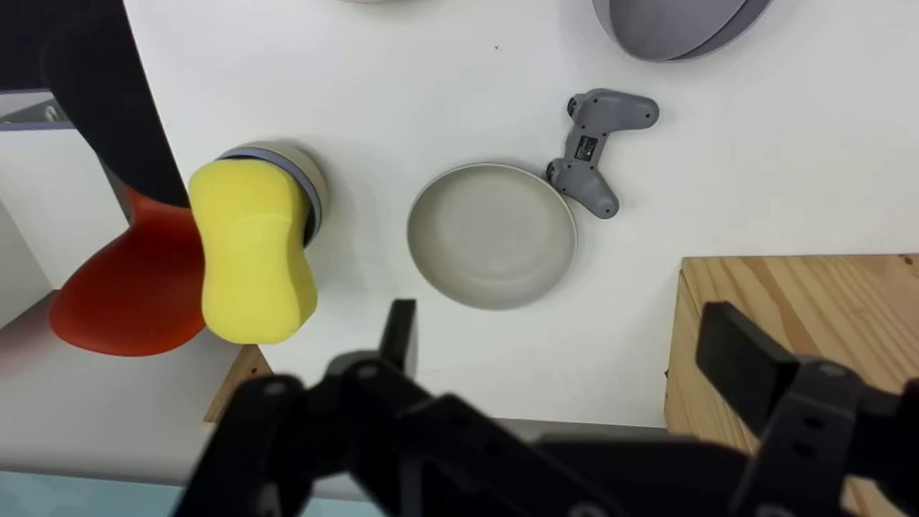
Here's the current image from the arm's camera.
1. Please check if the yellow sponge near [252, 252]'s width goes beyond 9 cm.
yes
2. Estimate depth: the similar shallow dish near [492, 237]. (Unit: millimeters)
I'd say 739 mm.
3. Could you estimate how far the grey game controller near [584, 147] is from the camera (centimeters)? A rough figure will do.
It's 63 cm away.
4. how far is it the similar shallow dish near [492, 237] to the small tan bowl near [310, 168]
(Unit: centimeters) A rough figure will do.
Straight line: 26 cm.
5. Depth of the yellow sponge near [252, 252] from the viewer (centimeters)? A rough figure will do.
Around 62 cm.
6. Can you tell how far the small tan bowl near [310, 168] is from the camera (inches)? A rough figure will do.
The depth is 26 in.
